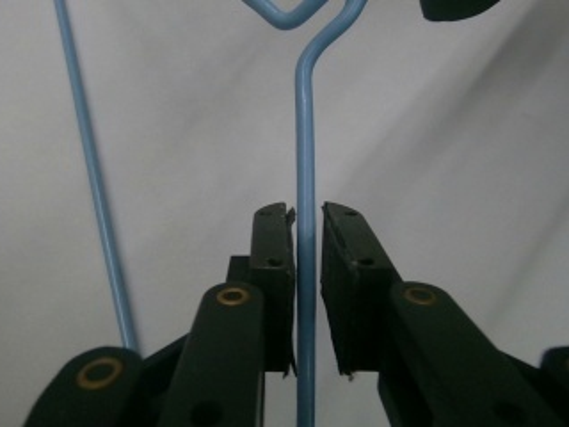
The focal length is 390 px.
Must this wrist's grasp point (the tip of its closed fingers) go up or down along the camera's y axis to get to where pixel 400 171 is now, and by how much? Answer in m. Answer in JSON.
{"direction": "up", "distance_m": 0.024}

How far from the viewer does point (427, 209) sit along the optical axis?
153 mm

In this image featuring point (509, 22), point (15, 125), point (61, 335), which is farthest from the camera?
point (509, 22)

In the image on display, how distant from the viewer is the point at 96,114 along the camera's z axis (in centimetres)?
15.9

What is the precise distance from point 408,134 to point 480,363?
12.6 centimetres

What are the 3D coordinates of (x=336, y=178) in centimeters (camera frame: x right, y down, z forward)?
(2.0, -1.4, 15.5)

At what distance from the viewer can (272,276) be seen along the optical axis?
0.070 m

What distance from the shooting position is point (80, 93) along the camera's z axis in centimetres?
16.1

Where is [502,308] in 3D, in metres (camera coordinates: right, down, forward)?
(0.079, 0.035, 0.144)

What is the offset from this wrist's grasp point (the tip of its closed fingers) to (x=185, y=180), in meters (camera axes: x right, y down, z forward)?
(-0.043, -0.021, 0.038)

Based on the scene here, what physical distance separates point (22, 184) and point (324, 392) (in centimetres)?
14.0

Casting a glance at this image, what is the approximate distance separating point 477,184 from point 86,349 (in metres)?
0.160

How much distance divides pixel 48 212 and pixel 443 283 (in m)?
0.153

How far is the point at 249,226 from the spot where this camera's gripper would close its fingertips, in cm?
3.8

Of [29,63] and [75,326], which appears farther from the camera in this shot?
[29,63]

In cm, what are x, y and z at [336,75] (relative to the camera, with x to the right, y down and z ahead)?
(2.2, -6.0, 16.8)

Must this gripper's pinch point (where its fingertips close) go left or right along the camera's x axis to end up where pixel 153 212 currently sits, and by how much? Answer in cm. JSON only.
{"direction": "left", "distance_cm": 5.5}

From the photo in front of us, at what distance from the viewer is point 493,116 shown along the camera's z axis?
6.52 inches

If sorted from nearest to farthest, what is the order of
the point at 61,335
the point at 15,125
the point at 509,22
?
the point at 61,335, the point at 15,125, the point at 509,22

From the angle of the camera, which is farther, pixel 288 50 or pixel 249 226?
pixel 288 50

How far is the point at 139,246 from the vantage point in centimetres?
14.4

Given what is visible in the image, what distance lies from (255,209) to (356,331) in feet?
0.282

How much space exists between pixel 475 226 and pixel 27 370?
17.2cm

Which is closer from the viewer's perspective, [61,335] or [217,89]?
[61,335]

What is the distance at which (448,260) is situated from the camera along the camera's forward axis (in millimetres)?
147

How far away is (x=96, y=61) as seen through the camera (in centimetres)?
16.6

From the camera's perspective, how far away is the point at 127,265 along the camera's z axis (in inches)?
5.57
